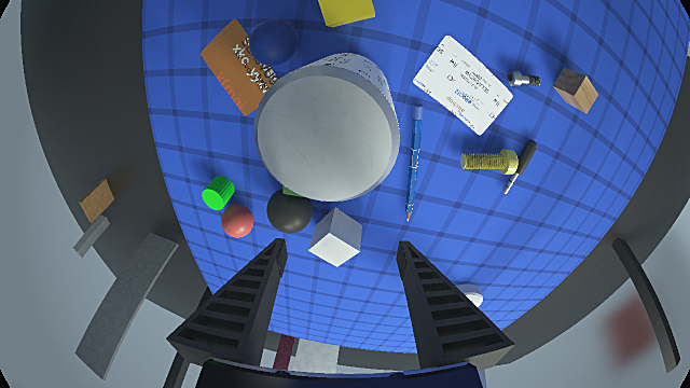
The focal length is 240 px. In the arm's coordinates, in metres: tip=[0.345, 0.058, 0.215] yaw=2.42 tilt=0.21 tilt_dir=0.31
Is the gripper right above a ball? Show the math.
Ball: at (289, 212)
Where the gripper would land: (357, 153)
Gap right in the image ≈ -0.062 m
Gap up in the image ≈ -0.046 m
Image right, in the arm's axes = (cos(yaw), sin(yaw)) = (cos(2.42), sin(2.42)) = (-0.751, 0.661)
Image up, in the arm's axes = (-sin(yaw), cos(yaw)) = (-0.661, -0.751)
Move = gap right × image right + gap up × image up = -0.062 × (-0.751, 0.661) + (-0.046) × (-0.661, -0.751) = (0.077, -0.006) m
Target = tip + move = (0.345, 0.058) + (0.077, -0.006) = (0.422, 0.052) m
Distance to move = √(0.077² + (-0.006)²) = 0.077 m
Lined up (within 0.02 m)? 0.077 ≥ 0.02, so no
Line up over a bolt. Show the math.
Bolt: at (491, 161)
Where the gripper would land: (357, 153)
Gap right in the image ≈ 0.130 m
Gap up in the image ≈ 0.016 m (measured in the arm's xy plane; from this camera angle, the point appears below the landing spot)
Image right, in the arm's axes = (cos(yaw), sin(yaw)) = (cos(2.42), sin(2.42)) = (-0.751, 0.661)
Image up, in the arm's axes = (-sin(yaw), cos(yaw)) = (-0.661, -0.751)
Move = gap right × image right + gap up × image up = 0.130 × (-0.751, 0.661) + 0.016 × (-0.661, -0.751) = (-0.108, 0.074) m
Target = tip + move = (0.345, 0.058) + (-0.108, 0.074) = (0.237, 0.132) m
Distance to move = √((-0.108)² + 0.074²) = 0.131 m
Lined up before the move (within 0.02 m)? 0.131 ≥ 0.02, so no
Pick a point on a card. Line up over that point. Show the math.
Card: at (463, 85)
Where the gripper would land: (357, 153)
Gap right in the image ≈ 0.091 m
Gap up in the image ≈ 0.079 m
Image right, in the arm's axes = (cos(yaw), sin(yaw)) = (cos(2.42), sin(2.42)) = (-0.751, 0.661)
Image up, in the arm's axes = (-sin(yaw), cos(yaw)) = (-0.661, -0.751)
Move = gap right × image right + gap up × image up = 0.091 × (-0.751, 0.661) + 0.079 × (-0.661, -0.751) = (-0.121, 0.001) m
Target = tip + move = (0.345, 0.058) + (-0.121, 0.001) = (0.224, 0.059) m
Distance to move = √((-0.121)² + 0.001²) = 0.121 m
Lined up before the move (within 0.02 m)? 0.121 ≥ 0.02, so no
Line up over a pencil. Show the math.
Pencil: at (414, 157)
Where the gripper would land: (357, 153)
Gap right in the image ≈ 0.055 m
Gap up in the image ≈ 0.004 m
Image right, in the arm's axes = (cos(yaw), sin(yaw)) = (cos(2.42), sin(2.42)) = (-0.751, 0.661)
Image up, in the arm's axes = (-sin(yaw), cos(yaw)) = (-0.661, -0.751)
Move = gap right × image right + gap up × image up = 0.055 × (-0.751, 0.661) + 0.004 × (-0.661, -0.751) = (-0.044, 0.033) m
Target = tip + move = (0.345, 0.058) + (-0.044, 0.033) = (0.301, 0.091) m
Distance to move = √((-0.044)² + 0.033²) = 0.055 m
Lined up before the move (within 0.02 m)? 0.055 ≥ 0.02, so no
